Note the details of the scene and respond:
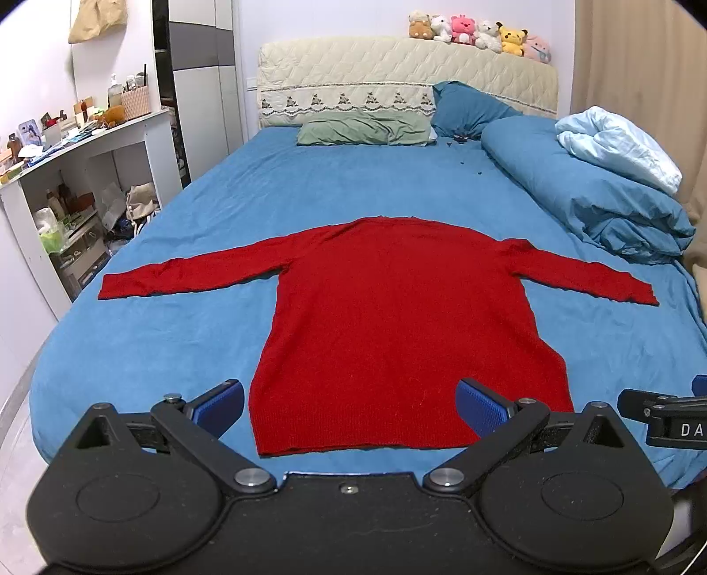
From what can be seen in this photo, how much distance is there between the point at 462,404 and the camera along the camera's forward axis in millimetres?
132

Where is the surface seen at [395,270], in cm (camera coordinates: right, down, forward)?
(8.3, -6.9, 59.9)

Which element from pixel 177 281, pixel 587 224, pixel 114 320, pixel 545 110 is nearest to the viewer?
pixel 114 320

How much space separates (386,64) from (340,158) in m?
0.881

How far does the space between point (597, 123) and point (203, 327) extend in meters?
1.147

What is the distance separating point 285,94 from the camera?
5.456 ft

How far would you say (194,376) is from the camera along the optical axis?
0.414 metres

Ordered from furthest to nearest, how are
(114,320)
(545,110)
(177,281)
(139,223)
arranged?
(545,110) → (139,223) → (177,281) → (114,320)

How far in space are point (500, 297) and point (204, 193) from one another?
2.926ft

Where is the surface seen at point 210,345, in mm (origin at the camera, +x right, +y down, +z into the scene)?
(-208, 56, 459)

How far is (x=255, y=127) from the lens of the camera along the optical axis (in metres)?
1.863

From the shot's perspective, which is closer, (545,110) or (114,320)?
(114,320)

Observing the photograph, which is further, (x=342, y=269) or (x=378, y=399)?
(x=342, y=269)

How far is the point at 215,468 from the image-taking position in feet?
0.205

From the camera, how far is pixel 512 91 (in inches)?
56.94

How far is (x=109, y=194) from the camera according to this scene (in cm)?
107.2

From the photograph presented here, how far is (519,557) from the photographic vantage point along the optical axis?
37mm

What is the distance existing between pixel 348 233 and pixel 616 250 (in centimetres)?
70.4

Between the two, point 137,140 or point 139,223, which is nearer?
point 137,140

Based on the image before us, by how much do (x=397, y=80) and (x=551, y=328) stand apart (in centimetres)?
169.3

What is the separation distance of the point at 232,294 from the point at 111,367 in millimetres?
249

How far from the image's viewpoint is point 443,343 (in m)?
0.459

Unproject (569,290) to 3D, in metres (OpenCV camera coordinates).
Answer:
(0.441, -0.034, 0.559)
